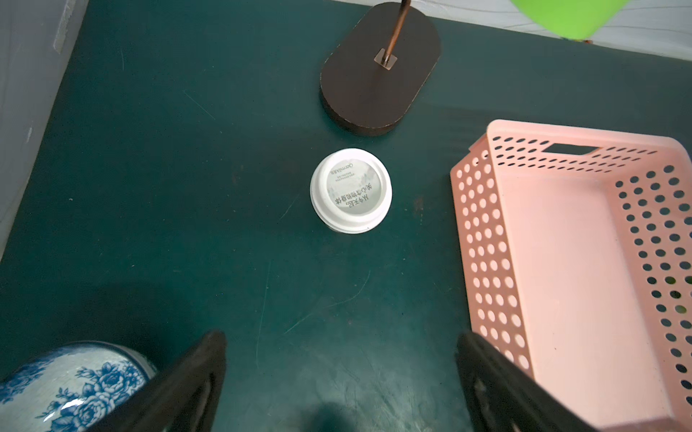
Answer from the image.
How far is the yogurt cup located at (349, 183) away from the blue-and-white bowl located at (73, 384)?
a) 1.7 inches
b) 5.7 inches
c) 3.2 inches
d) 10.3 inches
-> d) 10.3 inches
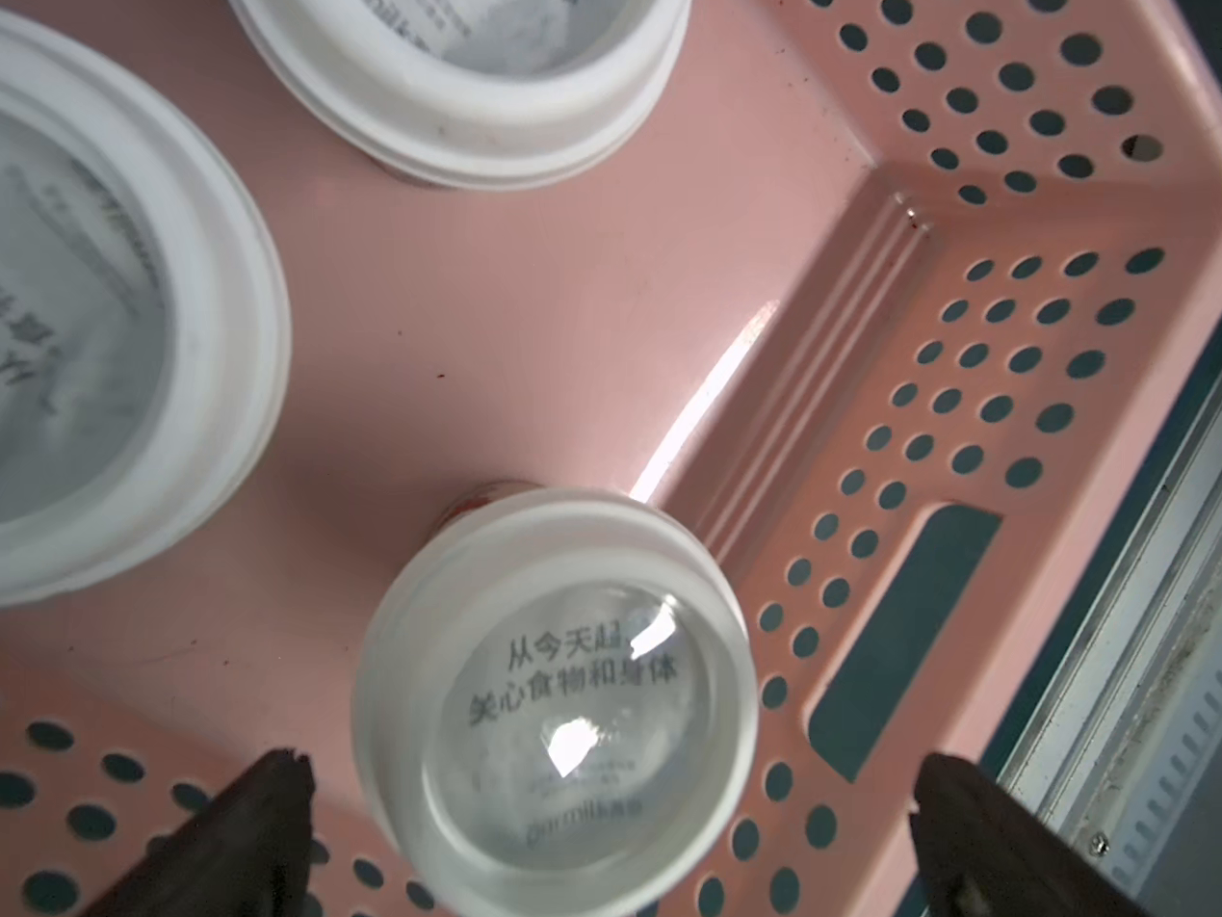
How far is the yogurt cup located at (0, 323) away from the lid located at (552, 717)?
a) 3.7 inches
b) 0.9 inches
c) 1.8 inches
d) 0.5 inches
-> a) 3.7 inches
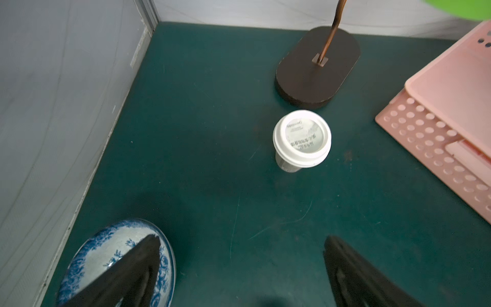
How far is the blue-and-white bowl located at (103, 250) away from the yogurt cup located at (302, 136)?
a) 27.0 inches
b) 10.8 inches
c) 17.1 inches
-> b) 10.8 inches
